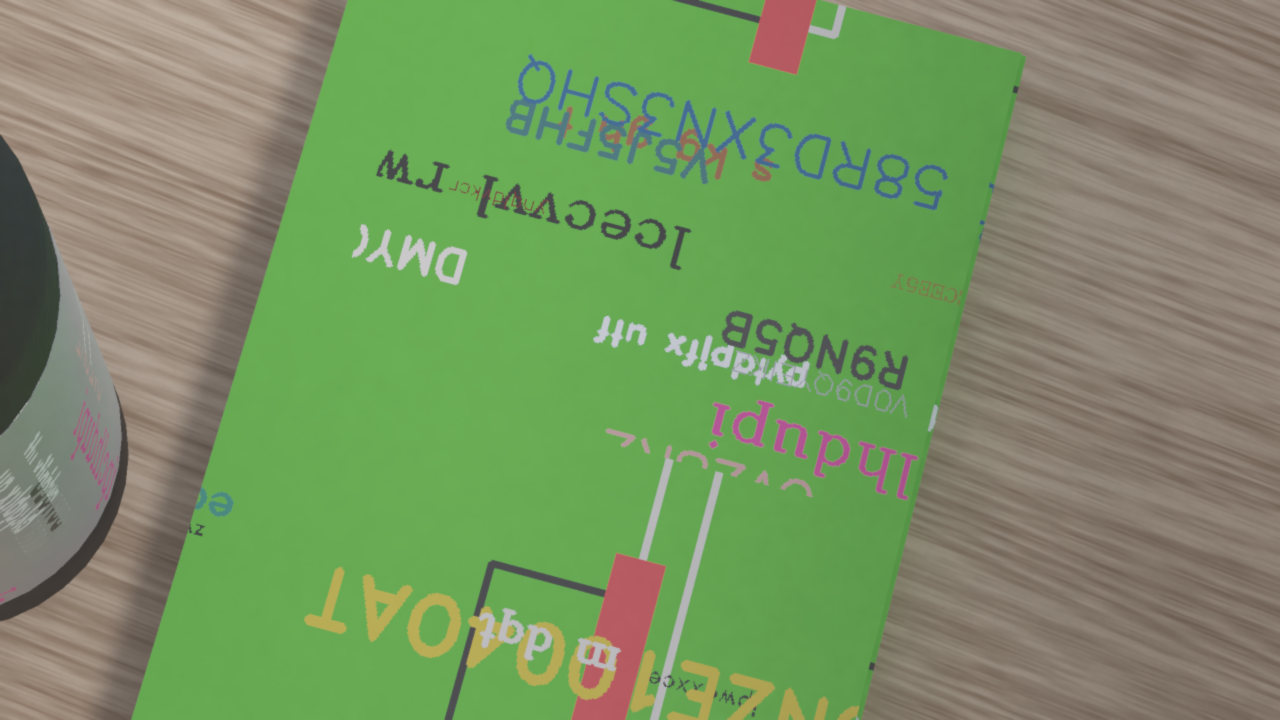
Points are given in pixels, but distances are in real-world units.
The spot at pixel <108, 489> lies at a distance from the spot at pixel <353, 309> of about 5.4 centimeters.
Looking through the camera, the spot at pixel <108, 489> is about 63.8 centimeters away.
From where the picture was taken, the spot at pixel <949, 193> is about 65.8 centimeters away.
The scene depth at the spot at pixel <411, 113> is 65.7 centimeters.
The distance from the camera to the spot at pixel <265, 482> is 63.9 centimeters.
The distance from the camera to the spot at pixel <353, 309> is 64.8 centimeters.
